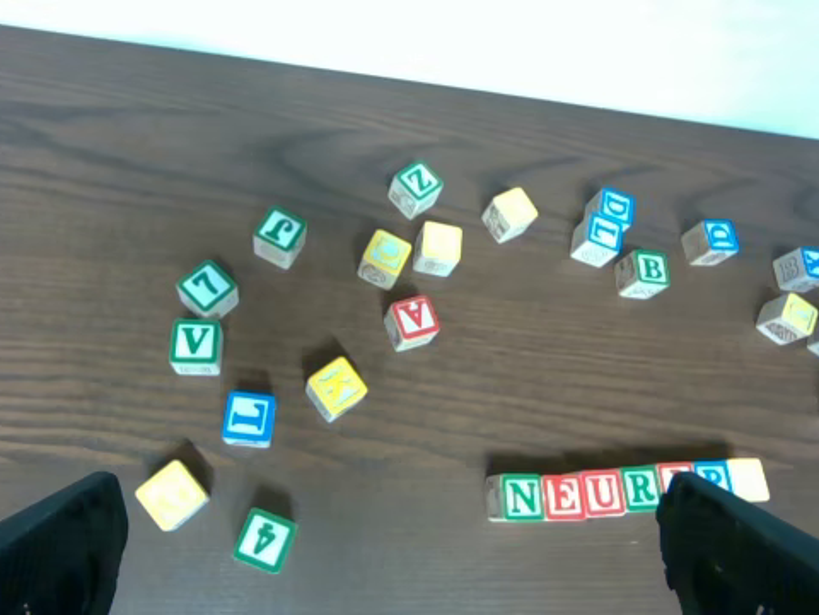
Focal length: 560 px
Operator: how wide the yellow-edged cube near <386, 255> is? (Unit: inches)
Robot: 1.2
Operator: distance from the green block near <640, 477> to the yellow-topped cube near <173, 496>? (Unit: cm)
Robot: 31.4
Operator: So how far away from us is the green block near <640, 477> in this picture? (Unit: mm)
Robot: 391
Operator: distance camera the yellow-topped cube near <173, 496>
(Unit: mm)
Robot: 330
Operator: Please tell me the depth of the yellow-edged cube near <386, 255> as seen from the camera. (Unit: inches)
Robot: 16.4
